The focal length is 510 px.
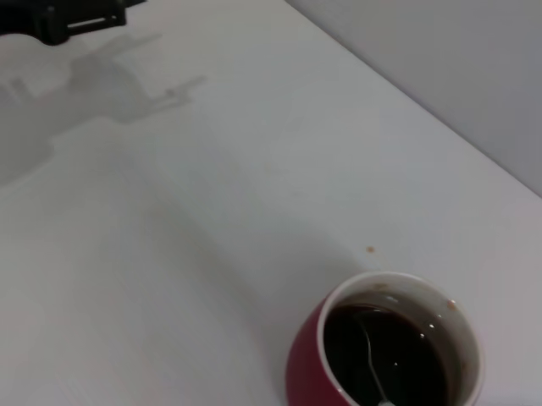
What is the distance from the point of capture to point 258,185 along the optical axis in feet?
1.267

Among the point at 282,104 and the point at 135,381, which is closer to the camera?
the point at 135,381

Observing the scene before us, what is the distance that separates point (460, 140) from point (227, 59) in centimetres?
21.5

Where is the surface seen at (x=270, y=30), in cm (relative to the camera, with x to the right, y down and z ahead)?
(-0.6, -16.6, 49.4)

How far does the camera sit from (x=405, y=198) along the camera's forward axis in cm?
39.5

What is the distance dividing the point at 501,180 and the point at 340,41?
0.199m

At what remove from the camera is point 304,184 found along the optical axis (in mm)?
391

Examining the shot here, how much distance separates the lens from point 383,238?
37.1cm

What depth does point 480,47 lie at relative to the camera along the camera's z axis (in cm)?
37.3

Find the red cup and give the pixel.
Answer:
[385, 351]

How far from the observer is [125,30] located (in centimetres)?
46.9

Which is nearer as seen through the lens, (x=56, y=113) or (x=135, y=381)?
(x=135, y=381)

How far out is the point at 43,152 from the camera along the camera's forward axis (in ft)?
1.248

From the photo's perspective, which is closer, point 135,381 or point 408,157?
point 135,381

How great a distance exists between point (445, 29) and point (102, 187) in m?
0.278

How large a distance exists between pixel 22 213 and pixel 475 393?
0.296 meters

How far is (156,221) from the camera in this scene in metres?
0.358

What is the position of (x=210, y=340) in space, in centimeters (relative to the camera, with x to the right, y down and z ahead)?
(-4.0, 8.3, 31.4)
